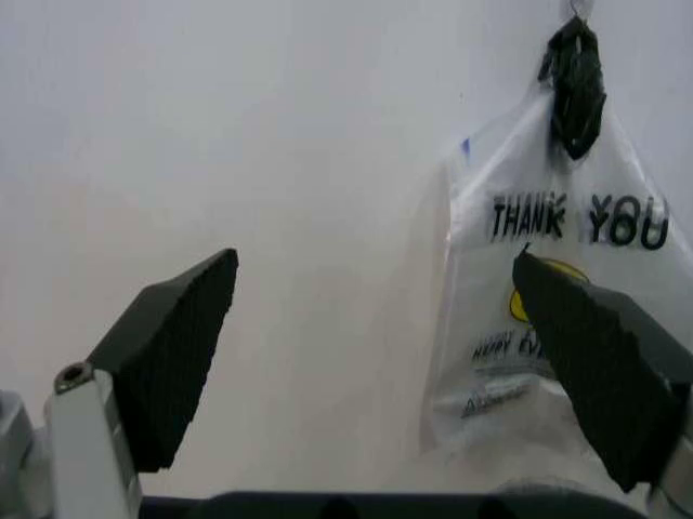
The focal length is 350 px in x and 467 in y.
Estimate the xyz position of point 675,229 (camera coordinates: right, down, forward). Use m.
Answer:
(0.399, -0.029, 0.417)

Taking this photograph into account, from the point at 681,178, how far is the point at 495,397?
1.095 ft

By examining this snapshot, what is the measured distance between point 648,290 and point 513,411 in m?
0.208

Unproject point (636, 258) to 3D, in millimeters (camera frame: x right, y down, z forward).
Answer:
(367, -2, 435)

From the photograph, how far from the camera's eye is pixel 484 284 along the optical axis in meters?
0.446

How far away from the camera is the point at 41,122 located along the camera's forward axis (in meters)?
0.445

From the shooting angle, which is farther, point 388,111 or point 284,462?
point 284,462

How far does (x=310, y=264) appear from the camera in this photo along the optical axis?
49.1 centimetres

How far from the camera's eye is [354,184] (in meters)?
0.468

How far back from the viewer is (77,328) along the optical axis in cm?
50.6

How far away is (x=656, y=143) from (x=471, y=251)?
0.938 ft

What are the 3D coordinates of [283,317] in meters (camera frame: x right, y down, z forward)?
(-0.087, 0.061, 0.507)

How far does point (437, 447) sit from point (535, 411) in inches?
6.33

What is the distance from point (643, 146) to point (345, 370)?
0.466 meters

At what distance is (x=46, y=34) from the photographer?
422 mm

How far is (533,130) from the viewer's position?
0.428m

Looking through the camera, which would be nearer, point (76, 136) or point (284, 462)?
point (76, 136)

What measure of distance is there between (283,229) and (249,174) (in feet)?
0.230

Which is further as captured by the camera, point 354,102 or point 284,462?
point 284,462

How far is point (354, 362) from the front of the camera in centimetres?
52.5

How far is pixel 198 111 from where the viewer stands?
1.461 feet
